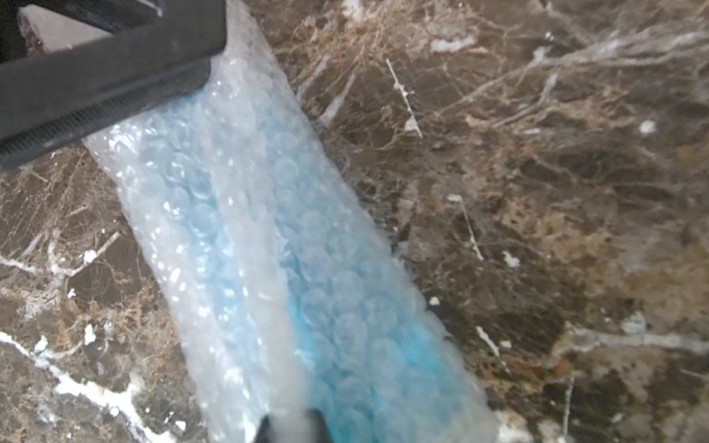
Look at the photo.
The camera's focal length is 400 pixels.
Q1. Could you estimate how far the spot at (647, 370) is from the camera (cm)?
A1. around 14.1 centimeters

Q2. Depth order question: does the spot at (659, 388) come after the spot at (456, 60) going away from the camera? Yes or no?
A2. no

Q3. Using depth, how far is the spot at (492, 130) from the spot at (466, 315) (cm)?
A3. around 6.3 centimeters

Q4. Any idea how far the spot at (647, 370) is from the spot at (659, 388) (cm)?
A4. around 0.5 centimeters

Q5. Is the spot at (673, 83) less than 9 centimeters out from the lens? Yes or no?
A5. no

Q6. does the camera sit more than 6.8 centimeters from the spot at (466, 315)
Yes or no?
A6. yes

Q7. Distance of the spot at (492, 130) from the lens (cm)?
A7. around 15.6 centimeters

